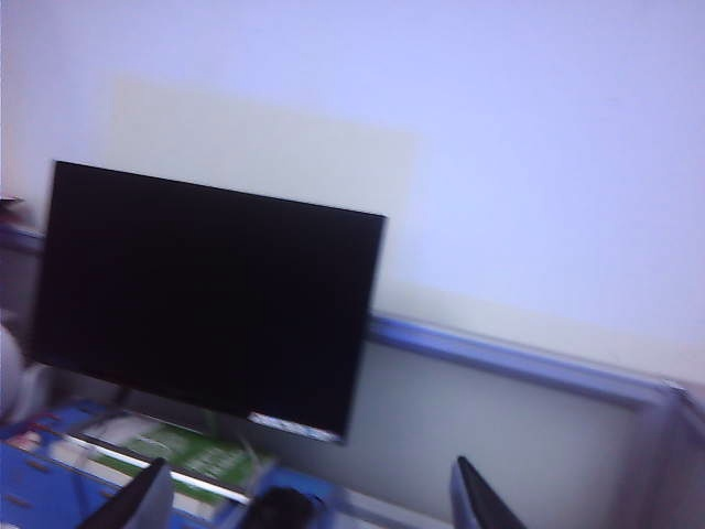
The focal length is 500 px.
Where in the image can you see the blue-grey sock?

There isn't a blue-grey sock in this view.

